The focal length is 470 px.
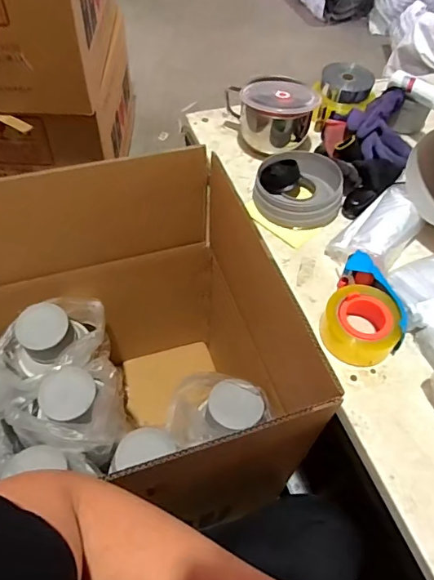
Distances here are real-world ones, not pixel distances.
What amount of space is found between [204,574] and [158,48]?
7.298ft

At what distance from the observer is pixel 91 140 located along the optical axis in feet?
4.45

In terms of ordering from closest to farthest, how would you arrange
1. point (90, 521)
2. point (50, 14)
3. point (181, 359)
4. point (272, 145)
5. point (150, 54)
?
point (90, 521) → point (272, 145) → point (50, 14) → point (181, 359) → point (150, 54)

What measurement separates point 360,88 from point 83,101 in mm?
704

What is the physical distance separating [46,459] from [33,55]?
909mm

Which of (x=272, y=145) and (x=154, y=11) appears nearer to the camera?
(x=272, y=145)

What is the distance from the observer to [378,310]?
0.65m

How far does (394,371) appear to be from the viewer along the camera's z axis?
25.78 inches

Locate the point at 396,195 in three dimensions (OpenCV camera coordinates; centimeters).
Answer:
(31.1, -16.3, 79.8)

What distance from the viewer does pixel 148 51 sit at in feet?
6.87

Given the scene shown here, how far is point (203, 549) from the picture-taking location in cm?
32.9

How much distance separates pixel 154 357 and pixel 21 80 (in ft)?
2.56

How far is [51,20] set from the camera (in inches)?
41.38

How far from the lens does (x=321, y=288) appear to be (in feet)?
2.40

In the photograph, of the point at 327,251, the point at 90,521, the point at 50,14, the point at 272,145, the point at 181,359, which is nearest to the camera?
the point at 90,521

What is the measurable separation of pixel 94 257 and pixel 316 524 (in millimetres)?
699

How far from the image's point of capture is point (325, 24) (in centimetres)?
253.0

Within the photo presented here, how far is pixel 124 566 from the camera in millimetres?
308

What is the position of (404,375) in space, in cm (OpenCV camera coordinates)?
(26.5, 12.1, 65.3)

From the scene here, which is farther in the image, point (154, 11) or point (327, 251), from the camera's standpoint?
point (154, 11)

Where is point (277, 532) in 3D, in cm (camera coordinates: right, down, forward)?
(7.2, 28.5, 54.6)

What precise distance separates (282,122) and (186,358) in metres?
0.68

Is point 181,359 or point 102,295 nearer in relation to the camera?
point 102,295
